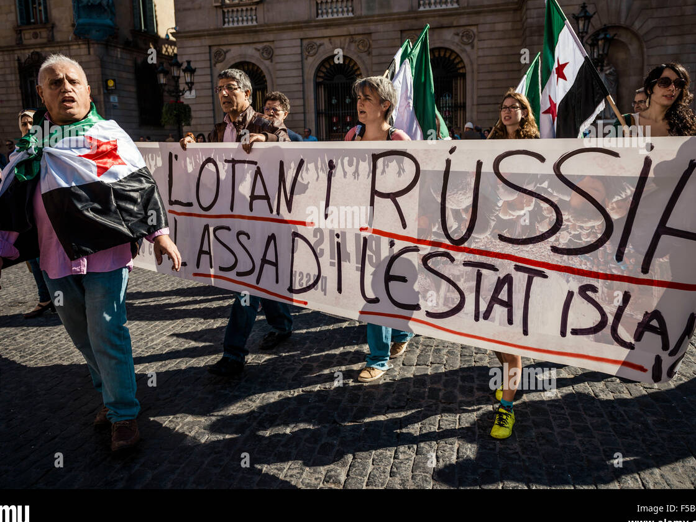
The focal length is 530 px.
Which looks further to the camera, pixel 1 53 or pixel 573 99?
pixel 1 53

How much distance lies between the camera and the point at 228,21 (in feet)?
66.8

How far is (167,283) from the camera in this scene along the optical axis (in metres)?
6.92

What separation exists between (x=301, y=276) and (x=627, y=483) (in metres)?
2.18

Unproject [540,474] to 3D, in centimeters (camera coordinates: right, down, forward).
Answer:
(96, 106, 269)

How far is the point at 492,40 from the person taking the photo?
18.1m

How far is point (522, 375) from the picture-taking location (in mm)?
3930

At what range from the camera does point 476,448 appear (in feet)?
9.65

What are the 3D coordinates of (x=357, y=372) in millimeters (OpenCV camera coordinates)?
(66, 829, 3972)

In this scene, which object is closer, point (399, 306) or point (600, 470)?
point (600, 470)

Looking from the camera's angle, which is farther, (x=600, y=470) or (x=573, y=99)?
(x=573, y=99)

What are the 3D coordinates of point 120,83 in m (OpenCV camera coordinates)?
(-10.50, -8.20, 24.13)

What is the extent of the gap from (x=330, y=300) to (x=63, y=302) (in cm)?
159

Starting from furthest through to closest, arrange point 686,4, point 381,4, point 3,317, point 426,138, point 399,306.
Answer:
point 381,4 > point 686,4 > point 426,138 > point 3,317 > point 399,306

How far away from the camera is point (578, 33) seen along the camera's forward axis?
15.0 m

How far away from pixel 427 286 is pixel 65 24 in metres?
26.3

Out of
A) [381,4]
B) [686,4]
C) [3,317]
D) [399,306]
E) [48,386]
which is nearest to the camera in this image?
[399,306]

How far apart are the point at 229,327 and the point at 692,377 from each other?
3.31 meters

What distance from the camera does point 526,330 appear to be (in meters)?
2.85

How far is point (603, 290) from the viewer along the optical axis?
2.64 m

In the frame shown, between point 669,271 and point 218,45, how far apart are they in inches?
825

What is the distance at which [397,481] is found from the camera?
2679mm

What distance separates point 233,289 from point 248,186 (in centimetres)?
76
